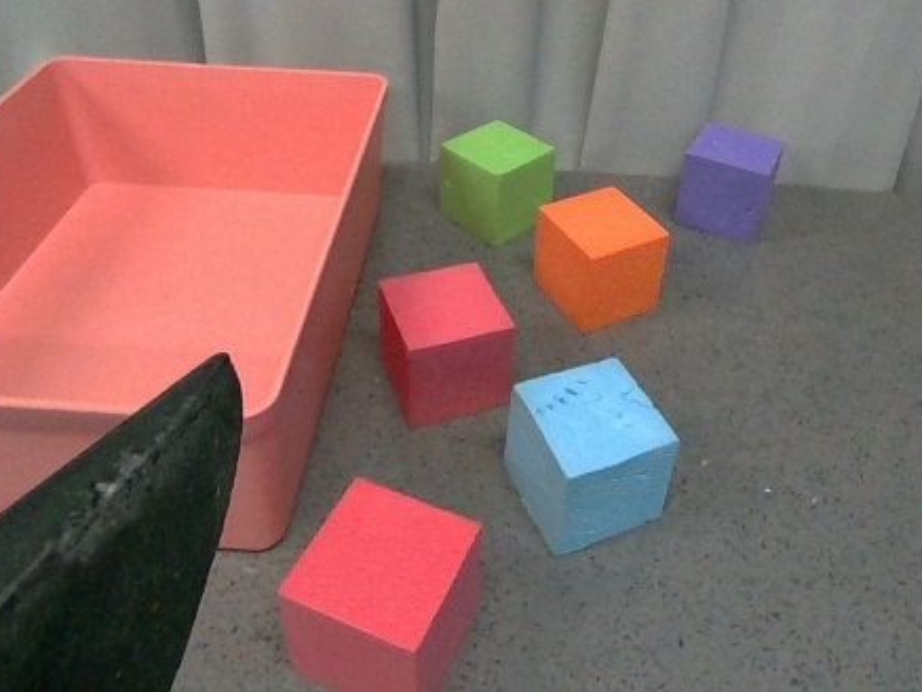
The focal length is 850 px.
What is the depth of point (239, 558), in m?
0.390
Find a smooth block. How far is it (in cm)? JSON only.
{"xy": [591, 452], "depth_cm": 37.9}
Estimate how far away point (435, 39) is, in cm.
64.3
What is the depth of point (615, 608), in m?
0.380
